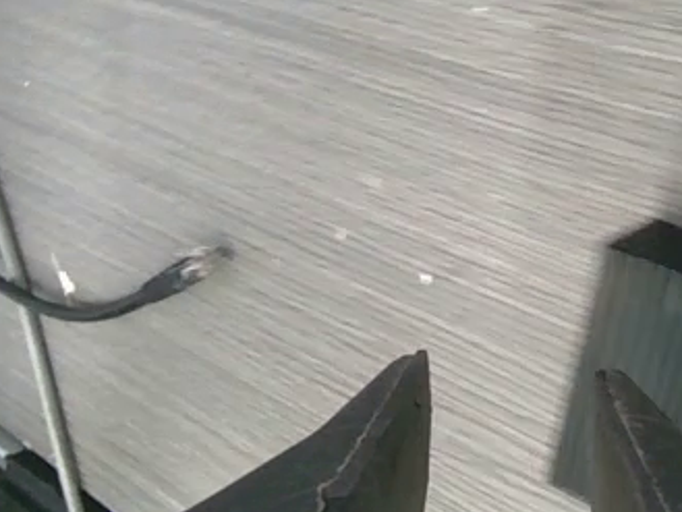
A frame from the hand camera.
Question: please estimate depth for the spot at pixel <220, 301>
Report lengths in inches.
Answer: 13.2

Question: How far does the spot at pixel <575, 133> lie from the point of view of this shot? Report lengths in inches.
Answer: 8.6

Question: Next: the spot at pixel <488, 200> or the spot at pixel <585, 475>, which is closer to the camera?
Answer: spot at pixel <585, 475>

Question: From where this photo was taken, how far away is the spot at pixel <494, 75>? Report lengths in inches.
Answer: 9.2

Question: What's the camera depth reading for the spot at pixel <57, 461>? Report lengths in inches.
Answer: 17.1

Question: Is the spot at pixel <542, 187> less than 7 inches from the camera? Answer yes or no.
Answer: No.

Question: Find the real distance, not the image one, between the spot at pixel <488, 200> and the spot at pixel <57, 461>. Report lengths in inches.
Answer: 10.9

